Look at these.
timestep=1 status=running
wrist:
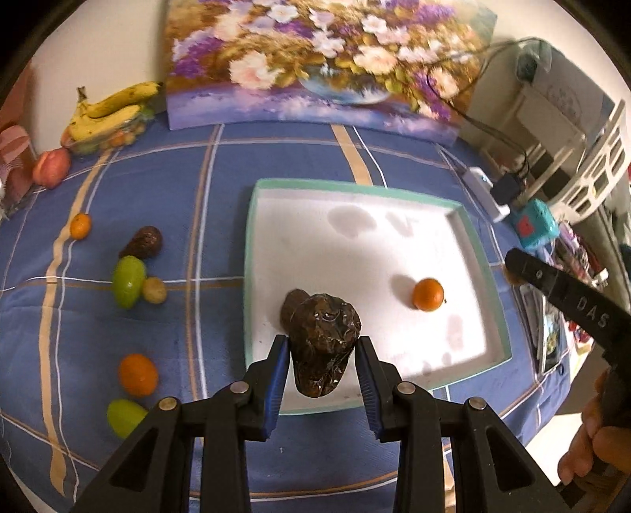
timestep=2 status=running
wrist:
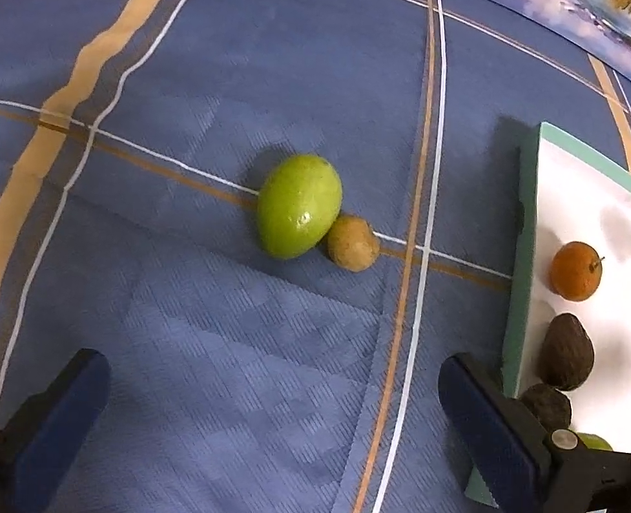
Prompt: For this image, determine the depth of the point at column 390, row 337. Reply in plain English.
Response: Along the camera's viewing axis, the point at column 390, row 337 is 189 millimeters out.

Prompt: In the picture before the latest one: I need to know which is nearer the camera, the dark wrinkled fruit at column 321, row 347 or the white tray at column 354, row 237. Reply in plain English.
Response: Of the dark wrinkled fruit at column 321, row 347 and the white tray at column 354, row 237, nearest the camera position is the dark wrinkled fruit.

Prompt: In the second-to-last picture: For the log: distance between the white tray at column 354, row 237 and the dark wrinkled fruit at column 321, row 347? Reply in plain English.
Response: The vector from the white tray at column 354, row 237 to the dark wrinkled fruit at column 321, row 347 has a length of 185 millimeters.

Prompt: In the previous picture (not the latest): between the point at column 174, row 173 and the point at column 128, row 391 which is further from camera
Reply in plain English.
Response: Ranking the point at column 174, row 173 and the point at column 128, row 391 by depth, the farther comes out as the point at column 174, row 173.

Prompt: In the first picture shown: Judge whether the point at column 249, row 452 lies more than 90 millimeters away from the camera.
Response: Yes

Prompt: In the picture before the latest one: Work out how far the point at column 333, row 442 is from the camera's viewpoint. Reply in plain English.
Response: Measured from the camera, the point at column 333, row 442 is 173 millimeters away.

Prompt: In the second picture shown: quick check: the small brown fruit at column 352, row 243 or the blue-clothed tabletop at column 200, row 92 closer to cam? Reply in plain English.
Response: Comparing how far the small brown fruit at column 352, row 243 and the blue-clothed tabletop at column 200, row 92 are from the camera, the nearer is the small brown fruit.

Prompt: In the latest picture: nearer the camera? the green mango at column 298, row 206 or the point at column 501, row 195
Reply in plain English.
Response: Measured from the camera, the closer of the green mango at column 298, row 206 and the point at column 501, row 195 is the green mango at column 298, row 206.

